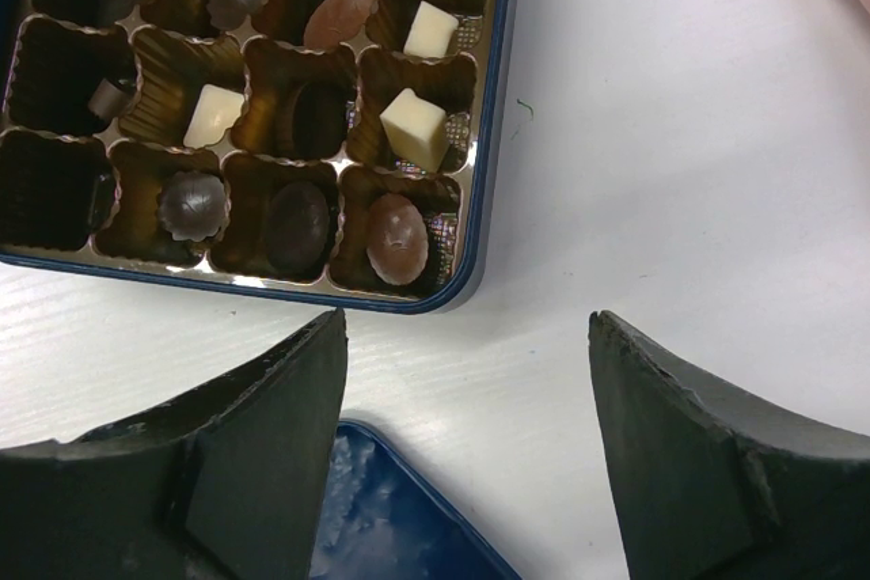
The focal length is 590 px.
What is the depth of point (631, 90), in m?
0.247
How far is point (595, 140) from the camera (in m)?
0.246
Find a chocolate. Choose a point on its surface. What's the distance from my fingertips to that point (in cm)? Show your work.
Where the fingertips would meet: pixel (465, 322), depth ~ 15.0 cm
Chocolate: pixel (396, 227), depth ~ 22.6 cm
Forward = object depth - fingertip depth = 22.6 - 15.0 = 7.6 cm
Right of the fingertips ~ -2.7 cm
Down from the fingertips ~ -2.8 cm
Distance = sqrt(forward**2 + right**2 + down**2) = sqrt(7.6**2 + (-2.7)**2 + (-2.8)**2) = 8.5 cm
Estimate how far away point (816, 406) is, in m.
0.230
